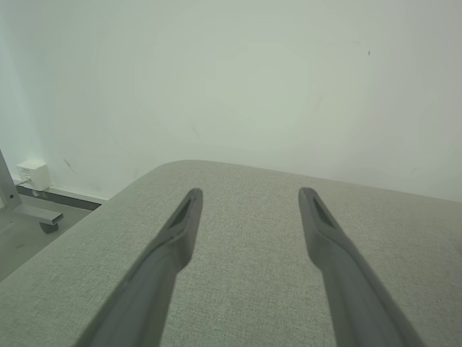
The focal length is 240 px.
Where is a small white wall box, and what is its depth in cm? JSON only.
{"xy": [34, 174], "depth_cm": 82.6}
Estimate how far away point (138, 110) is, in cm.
67.6
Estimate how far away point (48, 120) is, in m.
0.76
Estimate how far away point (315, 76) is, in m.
0.55
